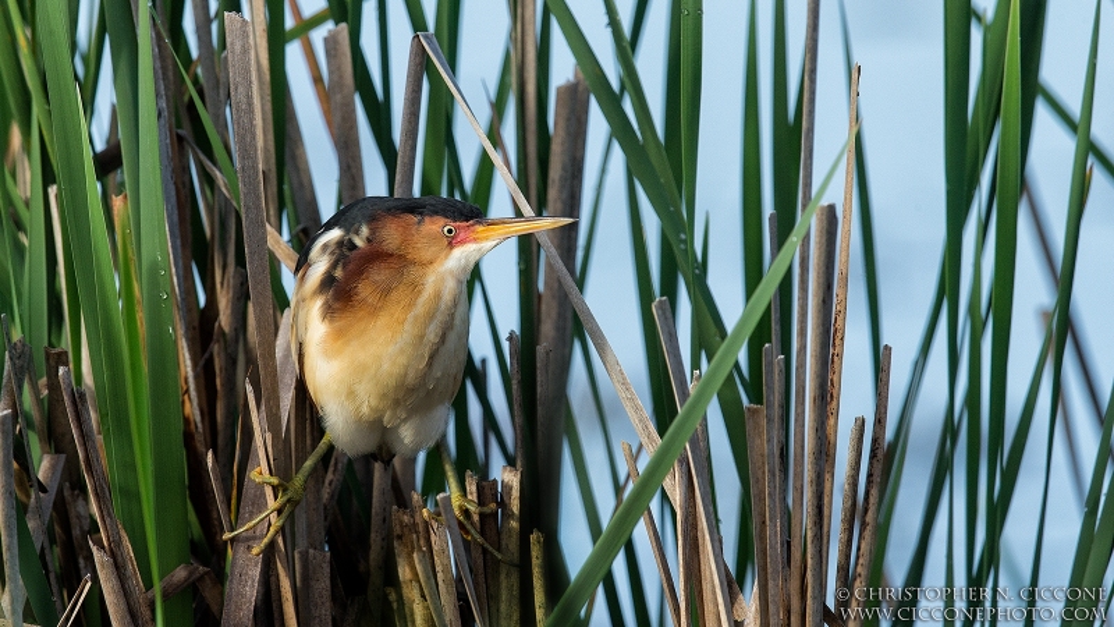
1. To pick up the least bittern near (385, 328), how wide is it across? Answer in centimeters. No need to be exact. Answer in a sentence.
To grasp the least bittern near (385, 328), the gripper must open about 9 cm.
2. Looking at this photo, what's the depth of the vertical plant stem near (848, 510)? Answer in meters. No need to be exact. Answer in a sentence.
The vertical plant stem near (848, 510) is at a depth of 0.76 m.
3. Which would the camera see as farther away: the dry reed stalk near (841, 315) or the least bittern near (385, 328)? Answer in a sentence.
Of the dry reed stalk near (841, 315) and the least bittern near (385, 328), the one sitting further away is the least bittern.
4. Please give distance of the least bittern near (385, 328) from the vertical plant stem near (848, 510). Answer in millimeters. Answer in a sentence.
The 3D distance between the least bittern near (385, 328) and the vertical plant stem near (848, 510) comes to 257 mm.
